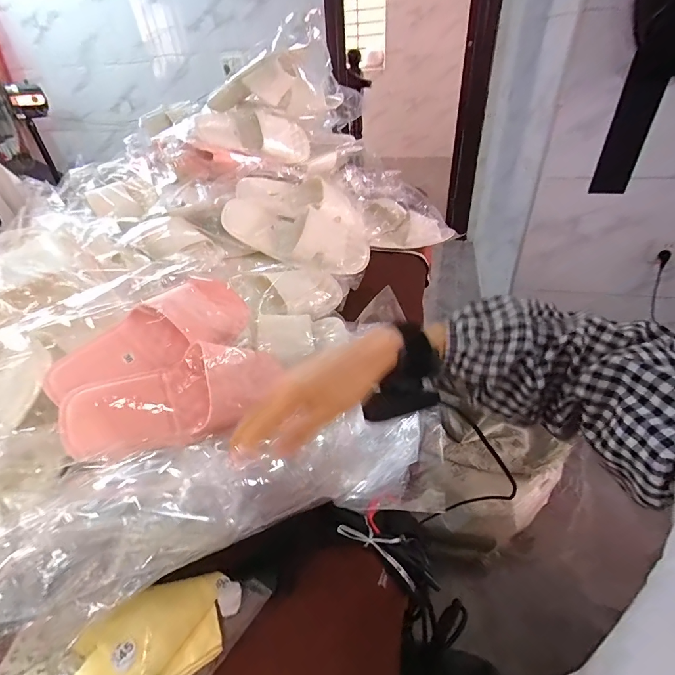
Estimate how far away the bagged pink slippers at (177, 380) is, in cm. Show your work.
Edges: (68, 455), (269, 355)
True span ≈ 26.1 cm
Apparent span = √((269 − 68)² + (455 − 355)²) = 225 px
Focal length ≈ 370 px
Distance from the camera = focal length × true span / apparent span = 370 × 26.1 / 225 = 42.9 cm
